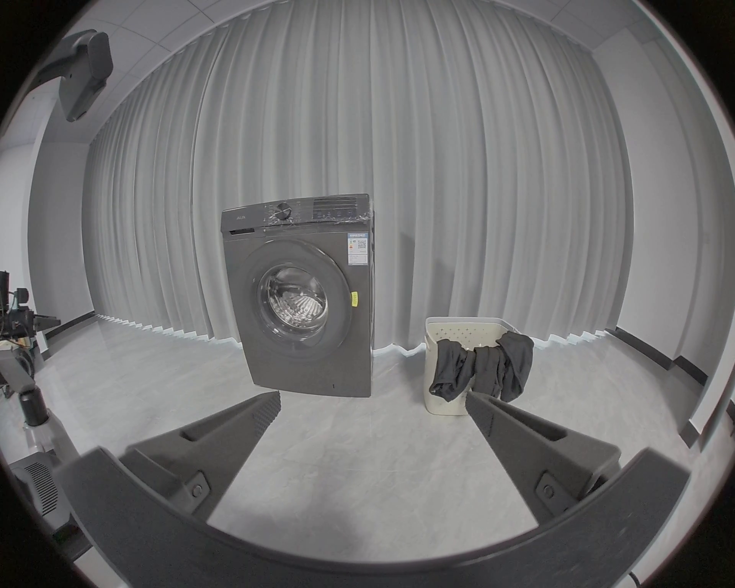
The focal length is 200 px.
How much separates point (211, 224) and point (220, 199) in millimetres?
189

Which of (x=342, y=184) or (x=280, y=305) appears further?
(x=342, y=184)

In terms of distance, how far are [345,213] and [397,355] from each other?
903mm

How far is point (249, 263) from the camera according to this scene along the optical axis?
704 mm

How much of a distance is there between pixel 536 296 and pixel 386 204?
3.635 feet

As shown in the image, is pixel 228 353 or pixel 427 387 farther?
pixel 228 353

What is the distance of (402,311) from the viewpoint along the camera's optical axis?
3.949ft

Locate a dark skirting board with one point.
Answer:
(652,351)

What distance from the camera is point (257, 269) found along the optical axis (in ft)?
2.344

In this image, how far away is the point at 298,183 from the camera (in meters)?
1.037

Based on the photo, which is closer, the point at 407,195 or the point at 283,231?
the point at 283,231

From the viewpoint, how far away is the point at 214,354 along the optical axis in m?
1.140

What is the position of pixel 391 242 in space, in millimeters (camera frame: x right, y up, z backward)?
(131, 290, -1100)

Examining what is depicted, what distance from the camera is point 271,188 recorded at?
1.014 m

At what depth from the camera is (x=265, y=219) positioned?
0.648m

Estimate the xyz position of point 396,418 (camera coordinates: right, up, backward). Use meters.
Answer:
(0.115, -0.516, -0.737)

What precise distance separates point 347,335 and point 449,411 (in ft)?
1.731

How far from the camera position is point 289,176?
105.8cm
